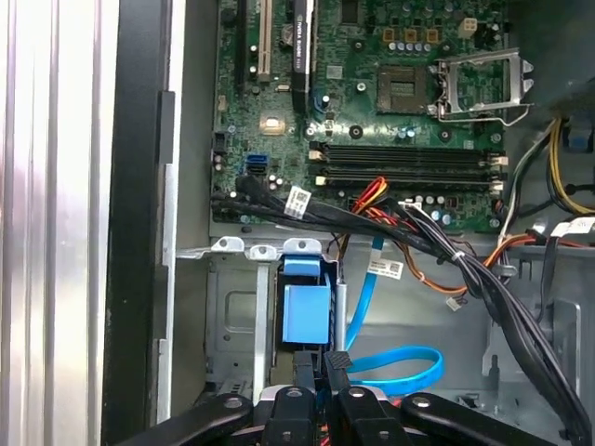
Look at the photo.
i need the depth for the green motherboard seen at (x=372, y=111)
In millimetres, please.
312 millimetres
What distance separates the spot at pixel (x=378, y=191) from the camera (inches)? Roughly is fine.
10 inches
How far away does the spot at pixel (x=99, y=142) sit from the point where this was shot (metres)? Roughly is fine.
0.33 metres
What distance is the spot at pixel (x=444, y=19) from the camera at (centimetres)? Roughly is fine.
31 centimetres
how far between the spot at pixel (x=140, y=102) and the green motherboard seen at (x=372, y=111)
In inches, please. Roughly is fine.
8 inches
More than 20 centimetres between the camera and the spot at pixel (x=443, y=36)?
yes
